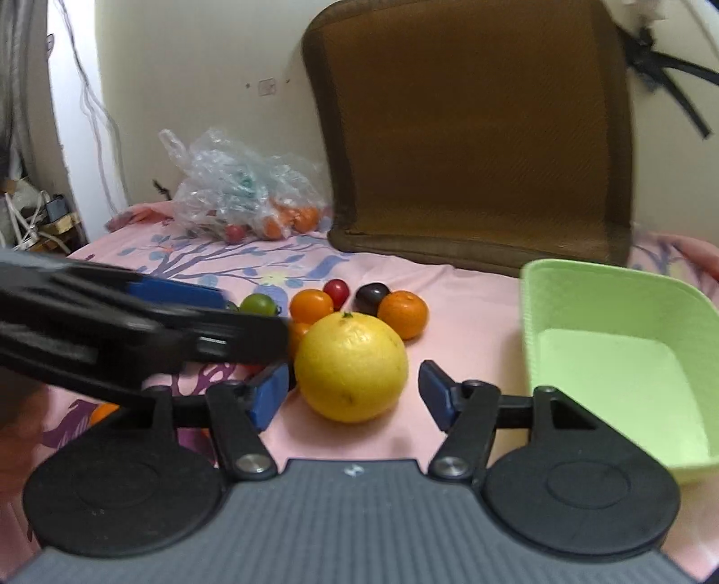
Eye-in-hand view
How much jaw opening does the large lemon at x=350, y=361 require in mm? A rough figure will do.
approx. 57 mm
For the green basket at x=628, y=341 and the large lemon at x=350, y=361, whose distance to the camera is larger?
the green basket
